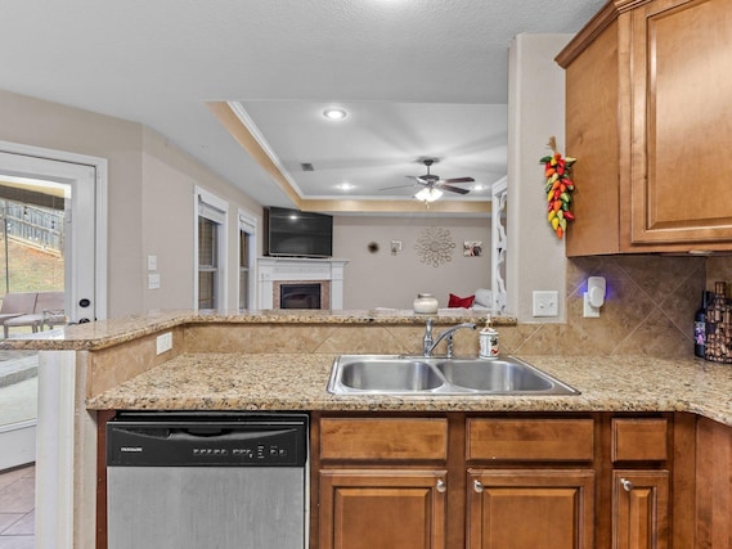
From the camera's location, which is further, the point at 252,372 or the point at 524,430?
the point at 252,372

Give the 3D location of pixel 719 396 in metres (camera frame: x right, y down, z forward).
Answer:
(1.10, 0.38, 1.26)

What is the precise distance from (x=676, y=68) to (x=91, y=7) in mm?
2242

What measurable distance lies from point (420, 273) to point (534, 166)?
5230mm

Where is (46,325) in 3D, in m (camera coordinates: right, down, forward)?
(-2.09, 0.34, 2.61)

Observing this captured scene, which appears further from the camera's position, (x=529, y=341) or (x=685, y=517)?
(x=529, y=341)

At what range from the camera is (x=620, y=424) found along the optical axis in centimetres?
124

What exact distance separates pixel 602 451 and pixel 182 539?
131 cm

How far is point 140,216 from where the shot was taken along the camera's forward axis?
2.83 metres

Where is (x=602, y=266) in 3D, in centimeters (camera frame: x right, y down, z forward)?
(108, -4, 183)

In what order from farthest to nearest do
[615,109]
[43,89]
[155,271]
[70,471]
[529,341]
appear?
[155,271] > [43,89] > [529,341] > [615,109] > [70,471]

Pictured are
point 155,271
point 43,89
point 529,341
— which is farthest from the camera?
point 155,271

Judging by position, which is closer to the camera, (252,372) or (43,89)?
(252,372)

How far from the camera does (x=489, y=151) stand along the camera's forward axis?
4049mm

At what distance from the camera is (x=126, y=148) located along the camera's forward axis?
280 cm

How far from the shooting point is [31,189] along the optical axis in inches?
101

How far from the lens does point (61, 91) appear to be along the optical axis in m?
2.39

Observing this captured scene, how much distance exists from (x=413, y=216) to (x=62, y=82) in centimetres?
521

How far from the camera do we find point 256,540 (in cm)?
122

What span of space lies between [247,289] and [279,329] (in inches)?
157

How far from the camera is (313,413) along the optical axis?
1.26 metres

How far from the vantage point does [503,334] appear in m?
1.83

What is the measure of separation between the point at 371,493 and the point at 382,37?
1.88m
